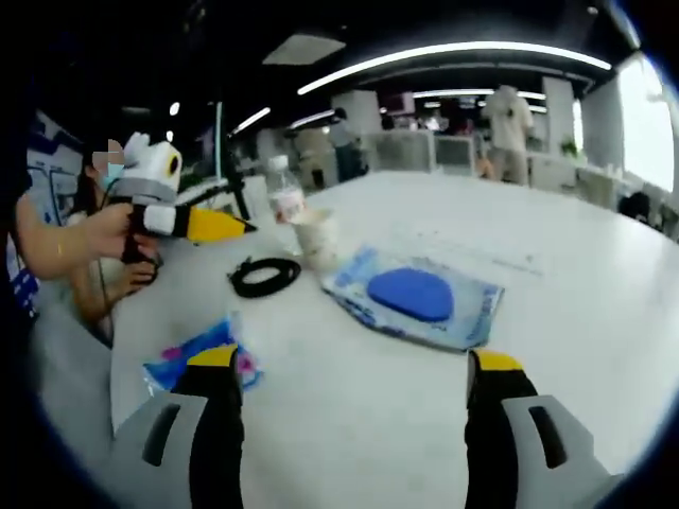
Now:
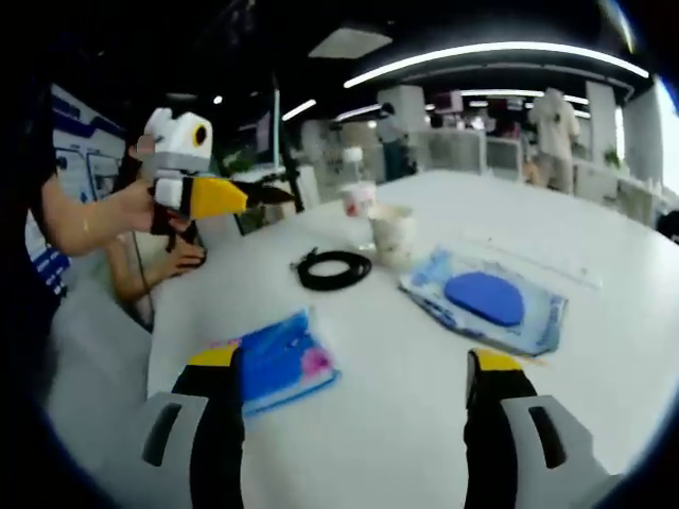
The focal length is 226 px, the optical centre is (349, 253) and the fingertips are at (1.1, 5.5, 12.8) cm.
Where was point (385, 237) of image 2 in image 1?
[310, 240]
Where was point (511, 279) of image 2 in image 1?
[440, 272]
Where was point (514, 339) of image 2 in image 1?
[438, 335]
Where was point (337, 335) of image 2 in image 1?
[262, 338]
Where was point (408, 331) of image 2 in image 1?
[328, 331]
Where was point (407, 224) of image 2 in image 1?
[329, 226]
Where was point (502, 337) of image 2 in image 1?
[425, 333]
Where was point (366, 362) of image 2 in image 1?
[286, 362]
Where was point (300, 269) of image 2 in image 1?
[234, 279]
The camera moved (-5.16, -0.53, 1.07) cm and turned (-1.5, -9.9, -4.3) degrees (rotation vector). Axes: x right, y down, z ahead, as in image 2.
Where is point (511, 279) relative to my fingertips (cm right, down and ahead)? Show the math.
Same point in image 1: (440, 272)
Lens distortion: too large to triangulate
Depth ~ 23.7 cm
Right of the camera ~ 21.1 cm
Down from the camera ~ 3.4 cm
From the fingertips = (right, down, depth) - fingertips = (21.1, 3.4, 23.7) - (1.1, 5.5, 12.8) = (20.0, -2.1, 10.9) cm
Would closing now pinch that exact spot? no
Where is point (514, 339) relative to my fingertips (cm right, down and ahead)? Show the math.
Same point in image 1: (438, 335)
Lens distortion: too large to triangulate
Depth ~ 16.7 cm
Right of the camera ~ 16.2 cm
Down from the camera ~ 8.6 cm
From the fingertips = (right, down, depth) - fingertips = (16.2, 8.6, 16.7) - (1.1, 5.5, 12.8) = (15.1, 3.1, 3.9) cm
Would closing now pinch that exact spot? no
